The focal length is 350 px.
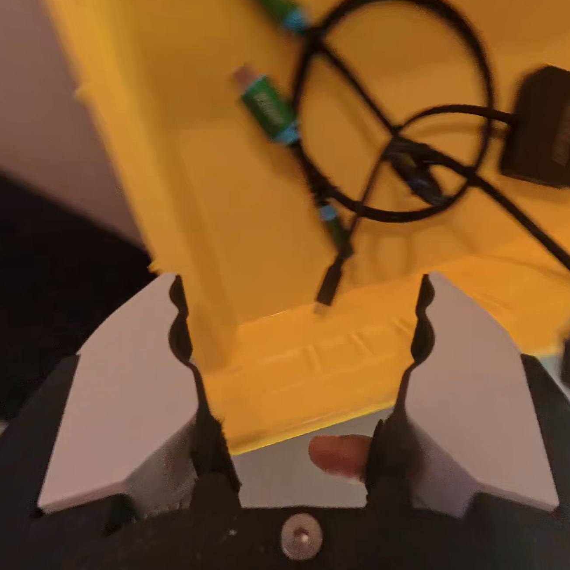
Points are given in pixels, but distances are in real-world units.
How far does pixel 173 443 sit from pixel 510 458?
62 mm

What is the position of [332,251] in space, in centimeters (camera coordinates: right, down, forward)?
(3.1, -2.1, 22.1)

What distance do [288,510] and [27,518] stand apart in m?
0.041

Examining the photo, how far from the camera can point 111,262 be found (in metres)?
0.194

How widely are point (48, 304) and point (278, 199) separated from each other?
136mm

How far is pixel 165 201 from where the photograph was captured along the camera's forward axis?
0.161m

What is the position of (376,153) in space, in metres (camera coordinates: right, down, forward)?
(0.056, -0.079, 0.210)

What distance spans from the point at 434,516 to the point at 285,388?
0.106 m

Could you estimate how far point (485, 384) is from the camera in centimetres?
7.6

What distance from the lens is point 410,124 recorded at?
20.8cm

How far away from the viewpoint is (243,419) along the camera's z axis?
0.468 feet

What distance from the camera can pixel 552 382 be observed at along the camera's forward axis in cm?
7.6

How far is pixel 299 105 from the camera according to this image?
196 millimetres

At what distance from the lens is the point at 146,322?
99 millimetres

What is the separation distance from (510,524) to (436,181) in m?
0.180

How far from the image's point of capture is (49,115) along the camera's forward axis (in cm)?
19.3

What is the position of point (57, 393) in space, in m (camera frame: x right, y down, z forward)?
(-0.048, 0.023, 0.079)
